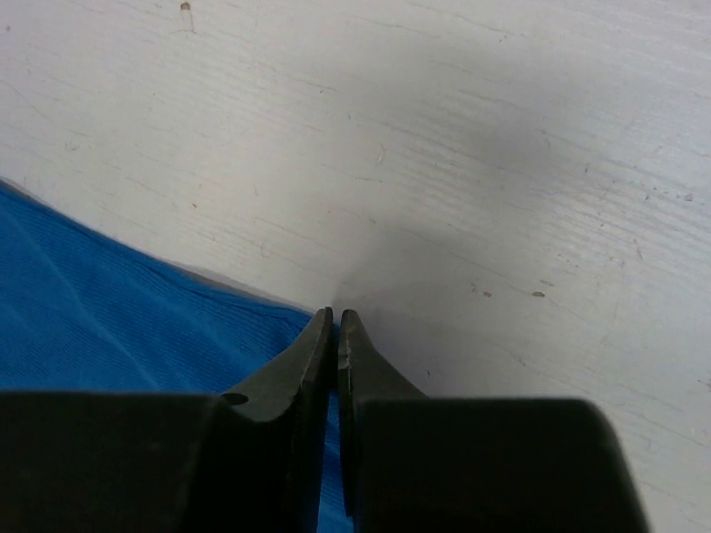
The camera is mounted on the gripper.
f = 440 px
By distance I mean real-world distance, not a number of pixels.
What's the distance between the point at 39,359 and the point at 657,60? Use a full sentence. distance from the point at 39,359 to the point at 657,60 is roughly 11 in
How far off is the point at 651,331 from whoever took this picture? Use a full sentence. The estimated depth of the point at 651,331 from the camera is 5 in.
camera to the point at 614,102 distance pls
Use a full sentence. The point at 614,102 sits 5 in from the camera.
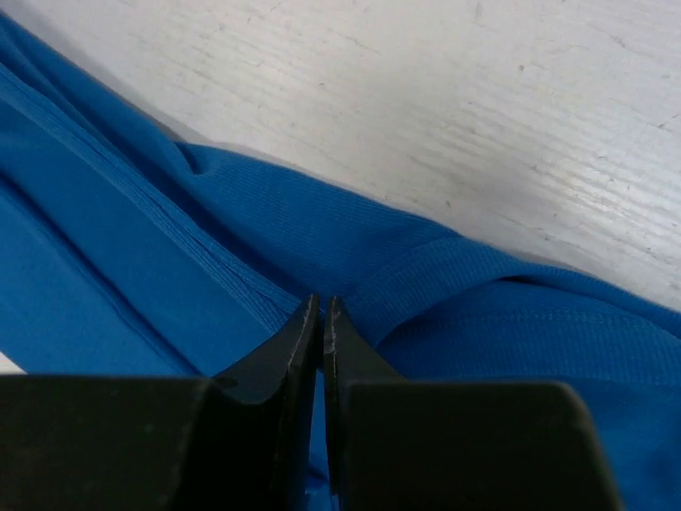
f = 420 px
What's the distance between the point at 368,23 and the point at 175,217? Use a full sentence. distance from the point at 368,23 to the point at 175,217 is roughly 5 in
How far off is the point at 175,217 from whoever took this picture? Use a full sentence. The estimated depth of the point at 175,217 from the camera is 8 in.
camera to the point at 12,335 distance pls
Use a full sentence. The point at 12,335 sits 11 in from the camera.
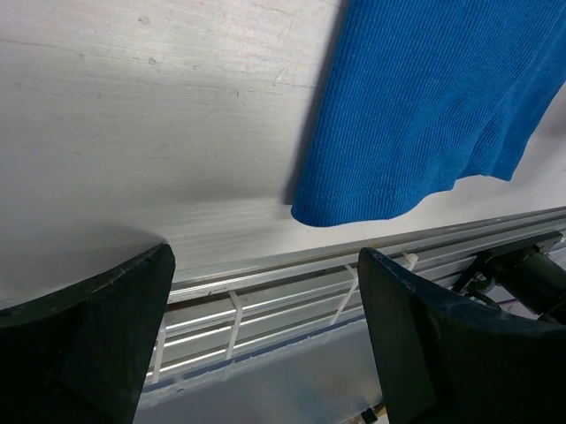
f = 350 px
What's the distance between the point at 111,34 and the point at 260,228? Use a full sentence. distance from the point at 111,34 to the point at 260,228 is roughly 4 in
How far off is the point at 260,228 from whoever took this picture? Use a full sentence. The estimated depth of the point at 260,228 from the camera is 7 in.
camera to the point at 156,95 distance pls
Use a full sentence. The point at 156,95 sits 4 in from the camera.
